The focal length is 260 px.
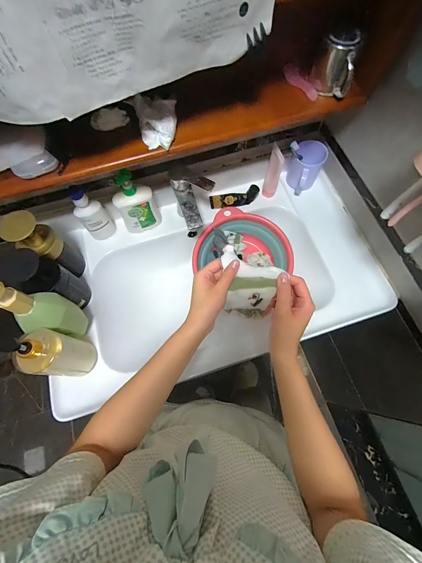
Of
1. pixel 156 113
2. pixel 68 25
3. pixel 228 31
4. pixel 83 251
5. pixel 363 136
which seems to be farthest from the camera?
pixel 83 251

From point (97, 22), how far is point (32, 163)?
24.7 centimetres

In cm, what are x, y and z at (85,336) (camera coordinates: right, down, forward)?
(-29.3, 12.8, 60.5)

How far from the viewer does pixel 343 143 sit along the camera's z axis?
2.112ft

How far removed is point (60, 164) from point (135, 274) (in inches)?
14.82

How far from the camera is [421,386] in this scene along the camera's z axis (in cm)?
76.7

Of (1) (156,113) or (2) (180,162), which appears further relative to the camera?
(2) (180,162)

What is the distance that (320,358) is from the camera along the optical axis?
1426mm

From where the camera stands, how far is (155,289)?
0.818m

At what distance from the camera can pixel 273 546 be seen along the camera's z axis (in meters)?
0.202

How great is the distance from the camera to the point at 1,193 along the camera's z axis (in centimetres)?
44.6

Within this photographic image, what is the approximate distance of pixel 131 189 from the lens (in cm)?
61.0

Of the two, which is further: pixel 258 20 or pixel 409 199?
pixel 409 199

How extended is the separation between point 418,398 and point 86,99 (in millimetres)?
1071

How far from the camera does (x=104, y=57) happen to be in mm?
304

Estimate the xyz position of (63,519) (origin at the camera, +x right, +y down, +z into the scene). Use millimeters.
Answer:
(-118, 189, 206)

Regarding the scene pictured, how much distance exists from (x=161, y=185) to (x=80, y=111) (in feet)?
1.217

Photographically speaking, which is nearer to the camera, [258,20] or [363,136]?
[258,20]

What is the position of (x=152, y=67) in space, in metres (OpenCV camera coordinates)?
(-0.076, -0.277, 0.335)

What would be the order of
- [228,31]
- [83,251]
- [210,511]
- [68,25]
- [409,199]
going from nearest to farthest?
[210,511], [68,25], [228,31], [409,199], [83,251]

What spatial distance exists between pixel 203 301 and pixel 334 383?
129.8 centimetres

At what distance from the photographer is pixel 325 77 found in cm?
48.9

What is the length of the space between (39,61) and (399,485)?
1.705m
